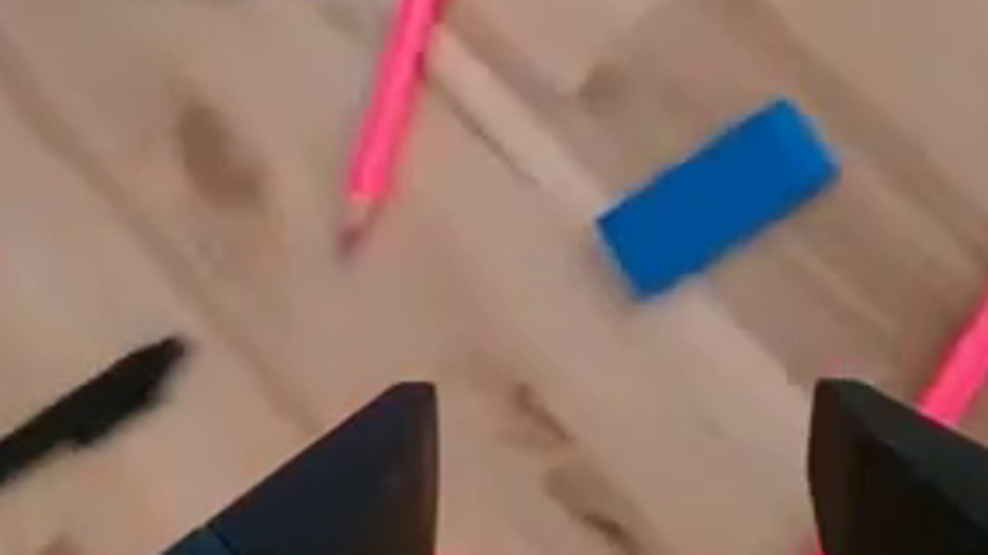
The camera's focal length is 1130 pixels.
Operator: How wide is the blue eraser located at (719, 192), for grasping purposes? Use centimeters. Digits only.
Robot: 2.2
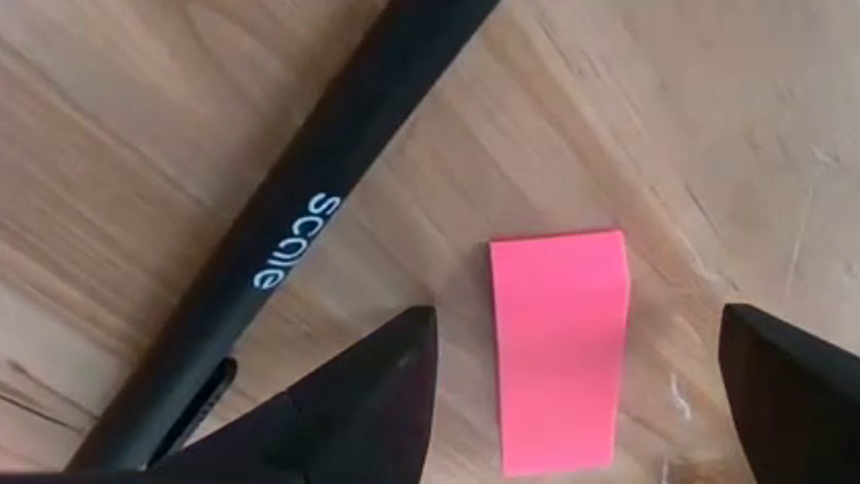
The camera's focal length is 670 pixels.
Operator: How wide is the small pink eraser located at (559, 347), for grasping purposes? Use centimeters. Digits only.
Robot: 2.2
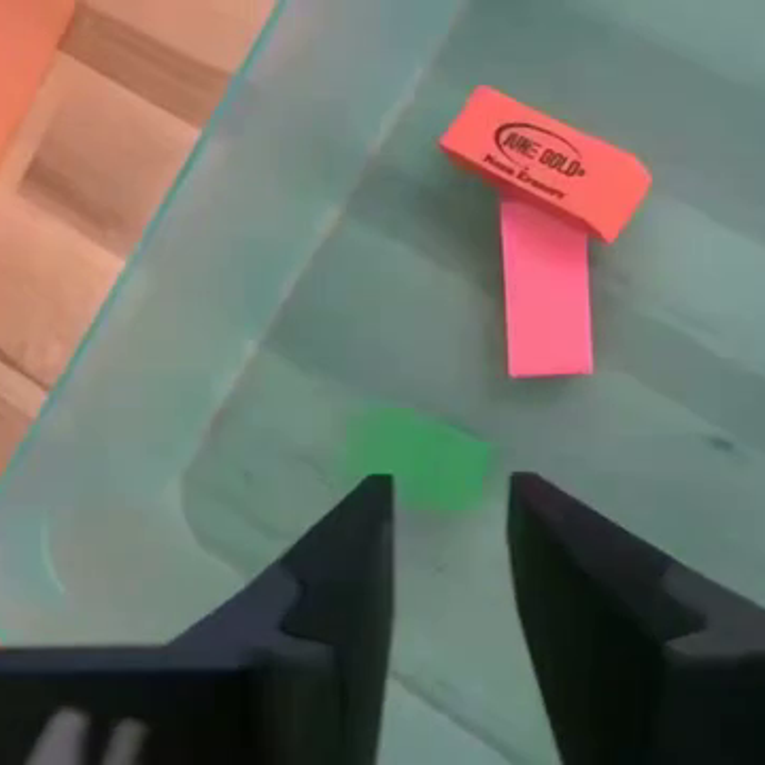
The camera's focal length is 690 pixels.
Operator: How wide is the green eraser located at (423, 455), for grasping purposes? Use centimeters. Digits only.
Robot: 2.3
